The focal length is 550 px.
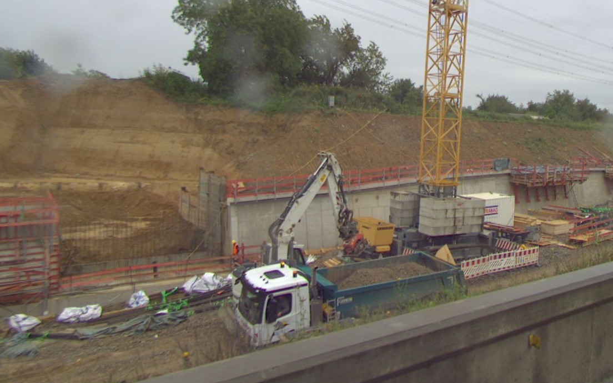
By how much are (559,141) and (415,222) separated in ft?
152

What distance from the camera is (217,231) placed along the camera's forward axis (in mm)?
39307

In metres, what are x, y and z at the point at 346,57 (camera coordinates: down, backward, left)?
(-16.48, -69.53, -5.15)

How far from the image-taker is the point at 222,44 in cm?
5830

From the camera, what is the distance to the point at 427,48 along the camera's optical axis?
103 ft

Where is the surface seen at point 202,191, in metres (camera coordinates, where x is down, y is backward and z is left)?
(-0.05, -41.62, 7.42)

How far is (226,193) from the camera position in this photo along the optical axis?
3875cm

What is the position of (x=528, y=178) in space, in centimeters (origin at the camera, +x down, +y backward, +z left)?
(-113, -5093, -2130)

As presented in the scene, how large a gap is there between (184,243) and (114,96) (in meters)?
24.3

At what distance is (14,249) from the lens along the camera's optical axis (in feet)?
101

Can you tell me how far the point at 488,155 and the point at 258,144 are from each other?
24.4m

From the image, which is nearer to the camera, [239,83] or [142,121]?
[142,121]

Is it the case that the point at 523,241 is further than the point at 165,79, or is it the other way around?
the point at 165,79

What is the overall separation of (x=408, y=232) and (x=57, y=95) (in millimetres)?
42533

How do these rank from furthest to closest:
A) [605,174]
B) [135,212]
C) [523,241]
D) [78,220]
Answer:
[605,174]
[135,212]
[78,220]
[523,241]

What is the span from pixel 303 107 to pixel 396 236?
1041 inches

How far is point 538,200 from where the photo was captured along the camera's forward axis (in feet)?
181

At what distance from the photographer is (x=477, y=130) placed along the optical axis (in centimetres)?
6250

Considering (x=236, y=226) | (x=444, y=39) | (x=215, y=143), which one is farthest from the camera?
(x=215, y=143)

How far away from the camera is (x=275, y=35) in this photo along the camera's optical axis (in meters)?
59.9

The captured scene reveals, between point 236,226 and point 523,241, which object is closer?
point 523,241

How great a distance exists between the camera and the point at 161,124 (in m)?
56.8

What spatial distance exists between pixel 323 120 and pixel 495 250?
23.1 m
